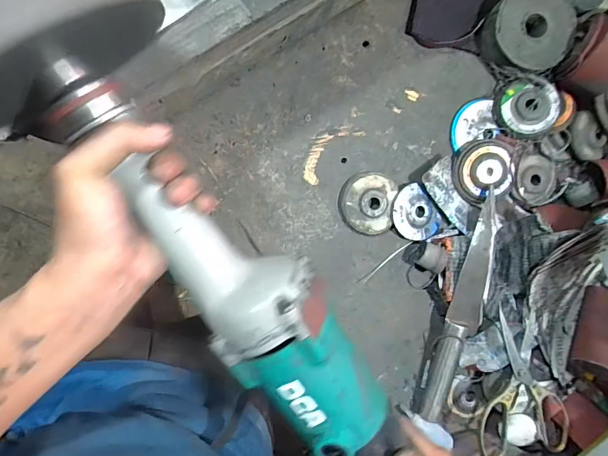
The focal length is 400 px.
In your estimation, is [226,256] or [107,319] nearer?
[107,319]

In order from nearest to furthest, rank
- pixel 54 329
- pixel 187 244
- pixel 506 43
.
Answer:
pixel 54 329 → pixel 187 244 → pixel 506 43

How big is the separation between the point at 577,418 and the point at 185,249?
553mm

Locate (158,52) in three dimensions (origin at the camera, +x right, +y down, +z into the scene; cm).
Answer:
(-12.3, -14.8, 33.6)

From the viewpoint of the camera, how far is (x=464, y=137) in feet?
1.752

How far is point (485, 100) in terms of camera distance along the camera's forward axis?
53.7 centimetres

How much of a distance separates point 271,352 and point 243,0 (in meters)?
0.299

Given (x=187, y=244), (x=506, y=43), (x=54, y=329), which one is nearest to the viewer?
(x=54, y=329)

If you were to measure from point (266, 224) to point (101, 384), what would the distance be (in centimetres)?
26.0

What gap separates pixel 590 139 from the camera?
1.728 feet

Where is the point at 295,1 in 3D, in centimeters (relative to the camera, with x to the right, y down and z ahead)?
(-0.7, -20.8, 36.5)

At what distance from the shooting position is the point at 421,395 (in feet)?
1.826

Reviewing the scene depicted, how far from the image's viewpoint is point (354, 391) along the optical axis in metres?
0.321

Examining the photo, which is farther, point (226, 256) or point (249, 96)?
point (249, 96)

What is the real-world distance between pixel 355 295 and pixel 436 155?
0.216 metres

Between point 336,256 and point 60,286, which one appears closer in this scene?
point 60,286

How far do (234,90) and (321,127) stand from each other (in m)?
0.119

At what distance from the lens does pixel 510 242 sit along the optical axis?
20.82 inches

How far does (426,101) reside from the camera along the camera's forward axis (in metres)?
0.530

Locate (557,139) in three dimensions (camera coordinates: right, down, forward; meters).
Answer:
(0.338, -0.118, 0.530)

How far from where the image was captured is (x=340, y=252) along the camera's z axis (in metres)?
0.532

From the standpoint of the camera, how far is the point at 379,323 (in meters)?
0.551

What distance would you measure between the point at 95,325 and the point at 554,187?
56.9 cm
